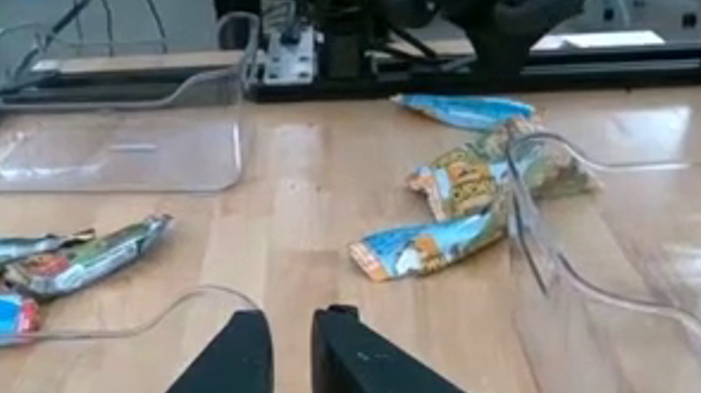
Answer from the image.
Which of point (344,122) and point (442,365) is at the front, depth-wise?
point (442,365)

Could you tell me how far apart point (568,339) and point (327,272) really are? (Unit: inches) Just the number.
6.1

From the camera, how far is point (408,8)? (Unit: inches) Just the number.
29.7

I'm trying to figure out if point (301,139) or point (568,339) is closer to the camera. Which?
point (568,339)

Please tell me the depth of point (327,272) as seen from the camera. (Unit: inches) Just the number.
21.0

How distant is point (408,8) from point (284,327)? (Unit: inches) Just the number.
15.3

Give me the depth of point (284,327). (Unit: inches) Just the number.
19.0

